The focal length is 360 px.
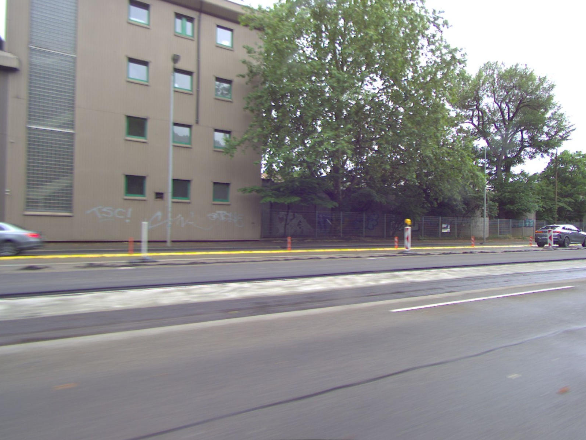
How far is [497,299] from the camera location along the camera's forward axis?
6.95m

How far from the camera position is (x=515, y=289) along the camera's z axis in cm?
794

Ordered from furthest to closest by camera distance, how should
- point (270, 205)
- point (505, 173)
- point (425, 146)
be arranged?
1. point (505, 173)
2. point (270, 205)
3. point (425, 146)

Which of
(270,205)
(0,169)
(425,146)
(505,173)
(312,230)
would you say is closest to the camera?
(0,169)

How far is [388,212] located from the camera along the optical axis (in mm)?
35910

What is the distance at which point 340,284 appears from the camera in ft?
28.6

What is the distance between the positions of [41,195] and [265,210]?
14.9m

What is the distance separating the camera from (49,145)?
22.4 metres

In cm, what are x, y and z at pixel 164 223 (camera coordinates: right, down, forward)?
(-858, 21, 2493)

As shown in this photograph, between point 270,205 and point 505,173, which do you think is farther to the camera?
point 505,173

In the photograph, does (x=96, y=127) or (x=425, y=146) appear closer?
(x=96, y=127)

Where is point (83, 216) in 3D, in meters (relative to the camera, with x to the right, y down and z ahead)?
(-12.72, -0.18, 22.92)

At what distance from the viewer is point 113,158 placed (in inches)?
931

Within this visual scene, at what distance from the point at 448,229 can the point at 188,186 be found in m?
31.5

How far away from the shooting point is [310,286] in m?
8.27

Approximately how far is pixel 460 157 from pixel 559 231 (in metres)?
9.01

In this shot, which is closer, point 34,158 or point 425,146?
point 34,158

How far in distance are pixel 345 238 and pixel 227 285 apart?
878 inches

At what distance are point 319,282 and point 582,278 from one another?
747 centimetres

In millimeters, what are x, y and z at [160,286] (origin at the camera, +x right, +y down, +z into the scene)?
(-2891, 1409, 8111)

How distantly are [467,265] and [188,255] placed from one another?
10.2m

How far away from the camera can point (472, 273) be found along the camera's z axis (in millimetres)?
10414

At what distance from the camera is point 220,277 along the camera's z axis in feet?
29.1
